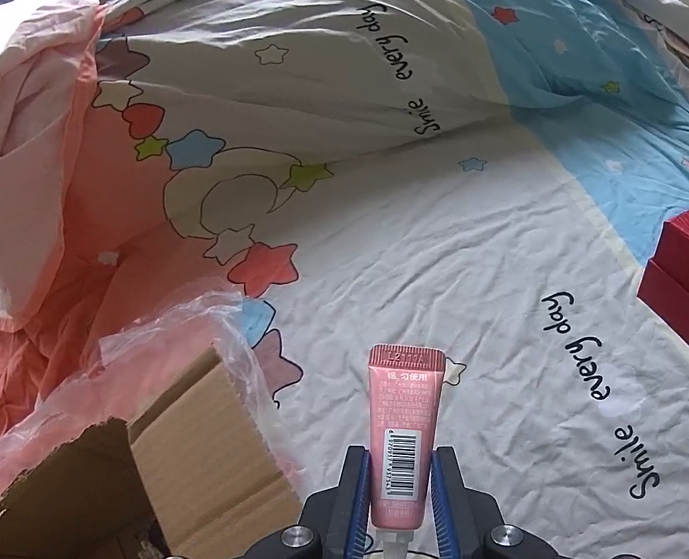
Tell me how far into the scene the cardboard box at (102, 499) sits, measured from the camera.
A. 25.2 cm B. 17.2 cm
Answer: A.
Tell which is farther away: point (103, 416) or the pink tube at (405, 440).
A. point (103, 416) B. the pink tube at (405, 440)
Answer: A.
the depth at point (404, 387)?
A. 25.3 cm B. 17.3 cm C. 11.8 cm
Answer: C.
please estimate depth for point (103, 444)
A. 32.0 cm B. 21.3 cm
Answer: B.
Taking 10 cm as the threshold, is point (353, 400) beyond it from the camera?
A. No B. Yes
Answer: B.
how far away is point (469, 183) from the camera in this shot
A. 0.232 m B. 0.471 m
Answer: B.
